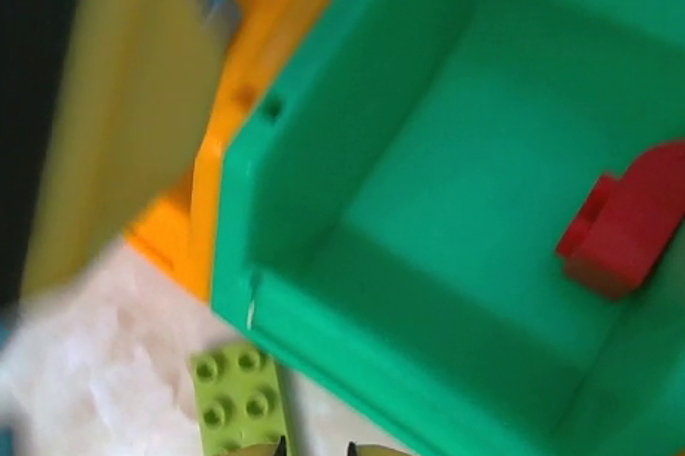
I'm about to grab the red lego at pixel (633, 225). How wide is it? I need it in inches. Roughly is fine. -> 1 inch
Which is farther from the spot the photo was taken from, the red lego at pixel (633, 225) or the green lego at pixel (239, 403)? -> the green lego
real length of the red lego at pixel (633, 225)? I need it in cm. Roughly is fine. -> 5 centimetres
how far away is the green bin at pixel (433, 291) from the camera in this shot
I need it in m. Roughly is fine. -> 0.21 metres
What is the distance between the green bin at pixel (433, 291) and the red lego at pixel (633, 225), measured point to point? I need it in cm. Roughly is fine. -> 7 centimetres
